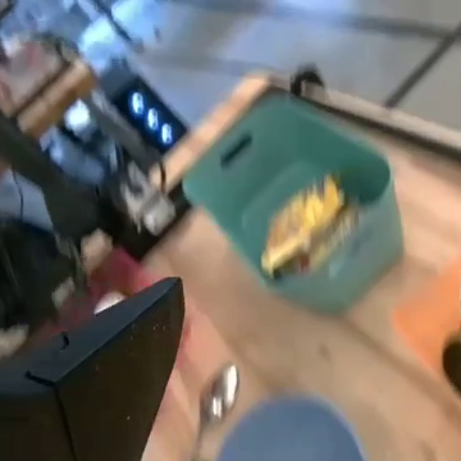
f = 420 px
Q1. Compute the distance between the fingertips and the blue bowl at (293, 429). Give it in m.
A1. 0.344

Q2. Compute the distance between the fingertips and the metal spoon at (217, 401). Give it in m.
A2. 0.435

